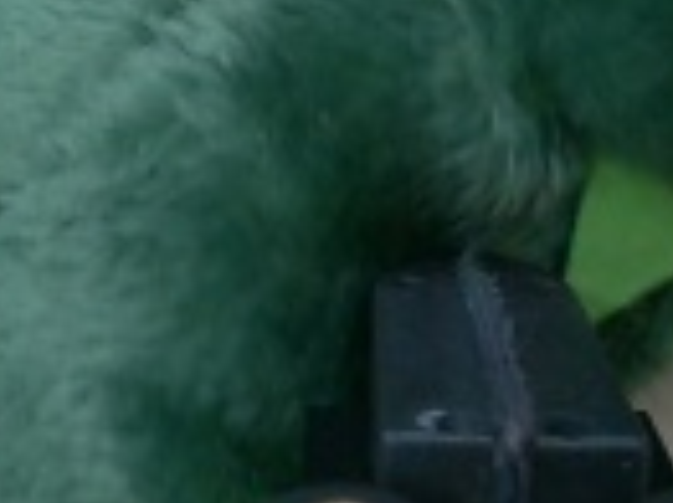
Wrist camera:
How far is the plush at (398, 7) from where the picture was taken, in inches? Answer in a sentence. Looking through the camera, the plush at (398, 7) is about 4.5 in away.
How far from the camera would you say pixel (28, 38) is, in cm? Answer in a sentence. Seen from the camera, pixel (28, 38) lies at a depth of 11.8 cm.
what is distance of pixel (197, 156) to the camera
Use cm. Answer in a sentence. Along the camera's viewing axis, pixel (197, 156) is 11.4 cm out.
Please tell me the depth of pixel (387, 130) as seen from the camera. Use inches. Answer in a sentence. In camera coordinates, pixel (387, 130) has a depth of 4.2 in.
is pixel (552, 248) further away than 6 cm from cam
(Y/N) Y.
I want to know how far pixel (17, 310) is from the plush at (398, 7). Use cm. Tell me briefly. Straight-line distance, pixel (17, 310) to the plush at (398, 7): 5.0 cm.
